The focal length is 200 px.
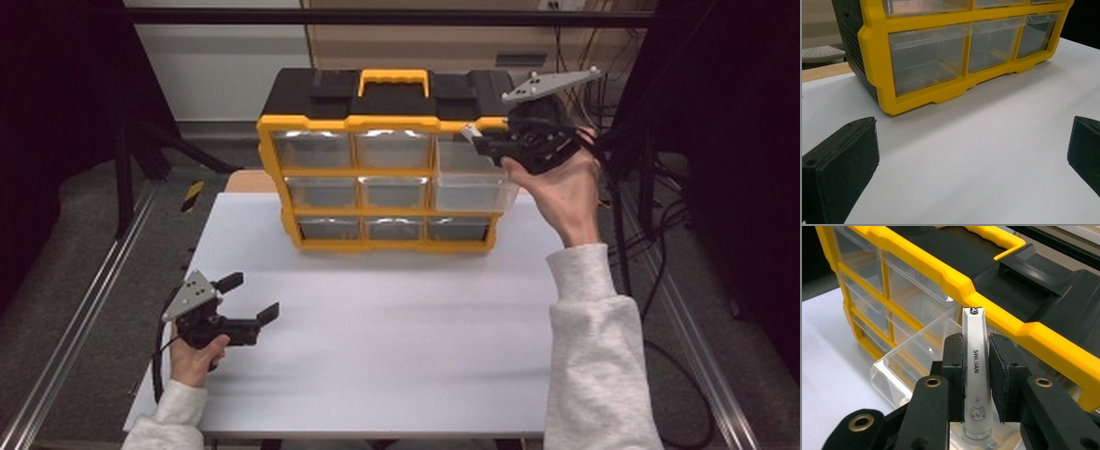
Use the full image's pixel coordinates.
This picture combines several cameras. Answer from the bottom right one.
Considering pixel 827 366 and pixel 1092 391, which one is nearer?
pixel 1092 391

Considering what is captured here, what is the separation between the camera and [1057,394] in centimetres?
6.0

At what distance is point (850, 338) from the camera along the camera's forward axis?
499 mm

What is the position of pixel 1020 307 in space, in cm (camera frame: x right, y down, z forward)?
(6.0, -2.6, 17.4)

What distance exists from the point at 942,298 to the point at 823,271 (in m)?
1.471

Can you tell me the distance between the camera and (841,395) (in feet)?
1.341

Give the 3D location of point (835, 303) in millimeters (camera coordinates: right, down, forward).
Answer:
(-315, -93, 564)

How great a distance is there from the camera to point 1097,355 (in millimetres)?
139

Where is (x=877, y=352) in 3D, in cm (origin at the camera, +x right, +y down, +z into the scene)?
(-16.1, 3.2, 45.3)

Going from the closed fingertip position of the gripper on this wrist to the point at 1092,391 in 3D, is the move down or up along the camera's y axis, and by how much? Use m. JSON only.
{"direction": "down", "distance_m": 0.031}

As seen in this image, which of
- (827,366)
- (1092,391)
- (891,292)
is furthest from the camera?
(827,366)

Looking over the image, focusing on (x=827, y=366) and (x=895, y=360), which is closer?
(x=895, y=360)

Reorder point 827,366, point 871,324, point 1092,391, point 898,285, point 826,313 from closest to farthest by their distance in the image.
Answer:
1. point 1092,391
2. point 898,285
3. point 871,324
4. point 827,366
5. point 826,313

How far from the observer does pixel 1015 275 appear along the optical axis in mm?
200

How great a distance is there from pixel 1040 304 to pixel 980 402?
0.447 ft

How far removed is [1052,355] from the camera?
141 millimetres

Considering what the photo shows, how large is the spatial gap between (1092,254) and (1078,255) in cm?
5.2

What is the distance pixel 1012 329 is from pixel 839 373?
1.341 ft

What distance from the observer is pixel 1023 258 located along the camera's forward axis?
0.754 ft

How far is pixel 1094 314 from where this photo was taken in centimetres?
17.0

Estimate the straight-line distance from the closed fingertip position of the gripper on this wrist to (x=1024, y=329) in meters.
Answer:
0.061

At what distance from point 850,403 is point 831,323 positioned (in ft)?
0.748

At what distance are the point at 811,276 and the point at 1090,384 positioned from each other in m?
1.600

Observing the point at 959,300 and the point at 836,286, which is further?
the point at 836,286

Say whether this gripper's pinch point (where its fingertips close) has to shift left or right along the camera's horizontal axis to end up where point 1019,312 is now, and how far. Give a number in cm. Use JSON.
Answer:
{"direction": "right", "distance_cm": 4.5}

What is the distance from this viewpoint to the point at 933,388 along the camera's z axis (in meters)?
0.068

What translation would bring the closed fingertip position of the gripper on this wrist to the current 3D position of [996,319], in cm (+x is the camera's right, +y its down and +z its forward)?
(2.3, -2.1, 5.0)
